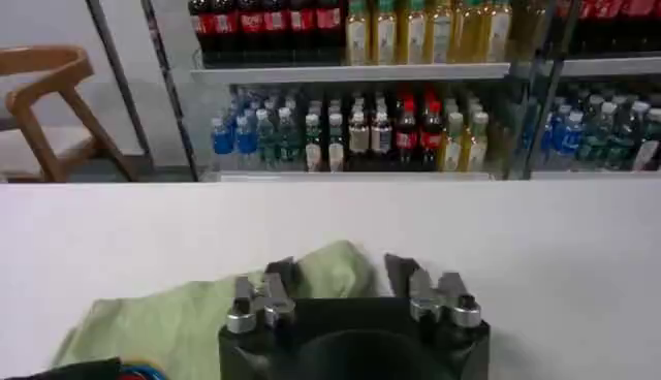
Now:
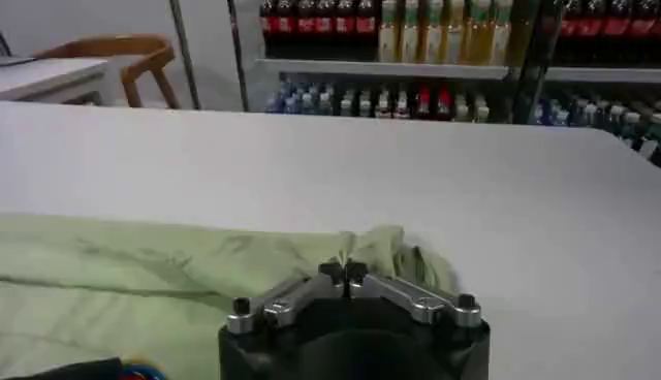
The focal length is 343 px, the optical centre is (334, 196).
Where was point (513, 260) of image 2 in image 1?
out of view
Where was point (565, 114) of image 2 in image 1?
[578, 115]
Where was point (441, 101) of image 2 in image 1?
[429, 109]
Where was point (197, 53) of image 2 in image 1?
[131, 64]
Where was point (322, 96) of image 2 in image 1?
[281, 112]
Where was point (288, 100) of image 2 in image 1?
[240, 119]
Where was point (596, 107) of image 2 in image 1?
[615, 106]
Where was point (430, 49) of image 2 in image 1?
[412, 45]
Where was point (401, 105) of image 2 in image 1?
[380, 117]
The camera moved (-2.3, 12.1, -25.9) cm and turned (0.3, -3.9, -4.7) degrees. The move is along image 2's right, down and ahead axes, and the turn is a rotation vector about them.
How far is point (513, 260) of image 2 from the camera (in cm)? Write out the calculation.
Match in image 1: out of view, so can't triangulate
Depth ≈ 29.2 cm
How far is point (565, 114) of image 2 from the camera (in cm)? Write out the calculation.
Match in image 1: (578, 115)
Lens distortion: small
Corrected for the turn = (578, 115) rotated by (-0.3, 3.9, 4.7) degrees = (621, 135)
Disparity in x = 621 − 565 = 56 px
Pixels from centre = 621 − 334 = 287 px
Depth = (focal length × move right − pixels from centre × move ahead) / disparity = (343 × (-2.3) − 287 × (-25.9)) / 56 = (-788.9 − (-7433.3)) / 56 = 6644.4 / 56 = 118.6 cm
